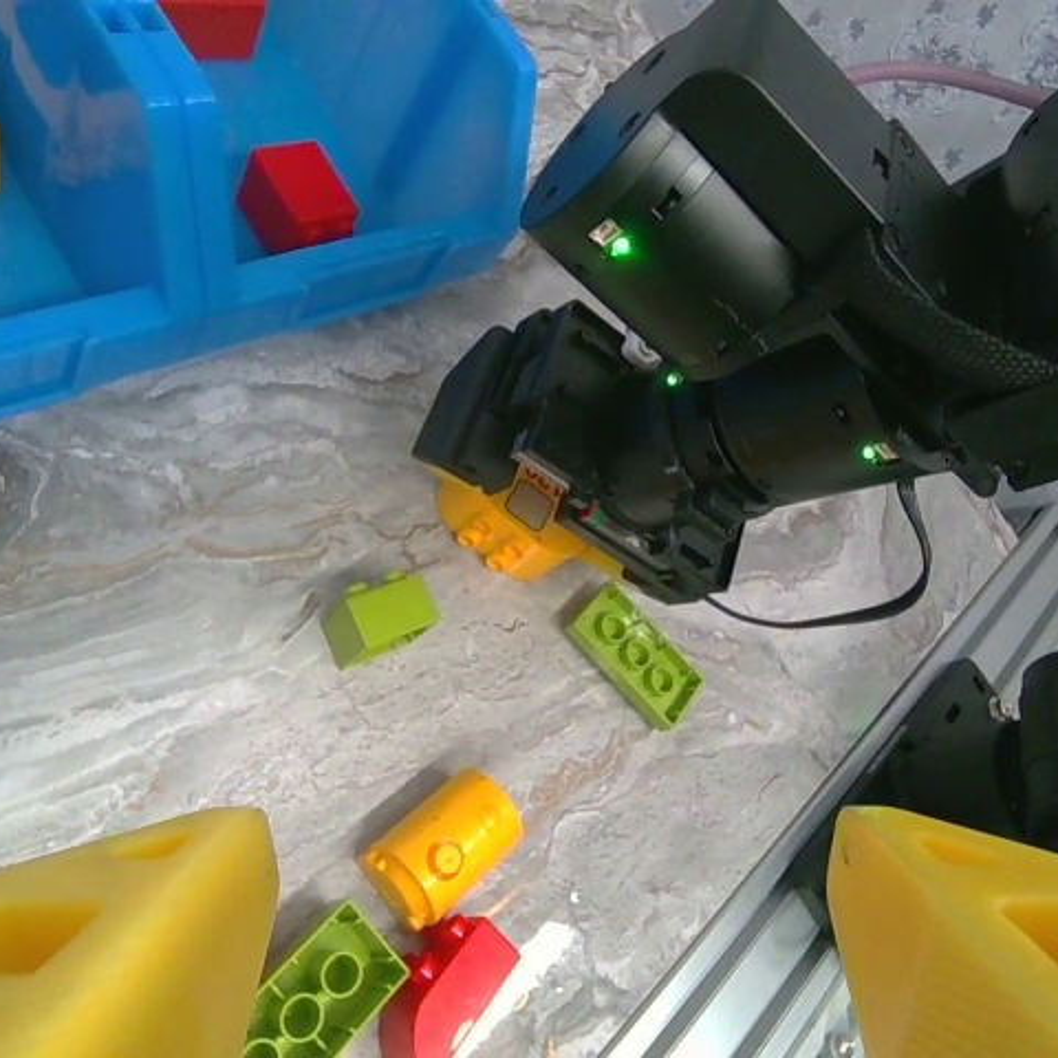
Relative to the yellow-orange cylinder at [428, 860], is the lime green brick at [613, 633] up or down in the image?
Up.

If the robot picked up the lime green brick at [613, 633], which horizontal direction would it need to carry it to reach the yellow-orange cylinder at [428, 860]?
Left.

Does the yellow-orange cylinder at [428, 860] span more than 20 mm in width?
Yes.

